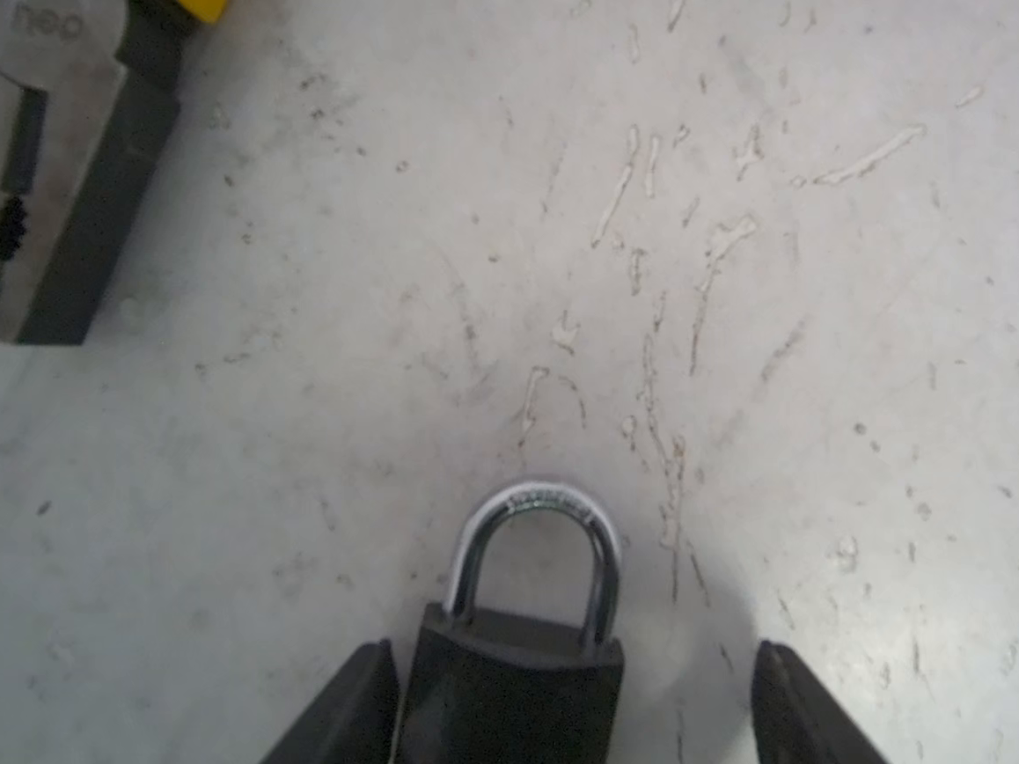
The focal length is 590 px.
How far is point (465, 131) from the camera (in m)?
0.099
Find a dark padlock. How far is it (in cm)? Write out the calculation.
Location: (509, 706)
Opposite edges: (416, 646), (620, 686)
Size in pixels = √((620 - 416)² + (686 - 646)²) = 208 px
Physical size ≈ 3.1 cm
Depth = focal length · physical size / size in pixels = 590 · 3.1 / 208 = 8.8 cm
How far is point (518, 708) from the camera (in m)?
0.087
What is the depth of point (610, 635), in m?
0.096
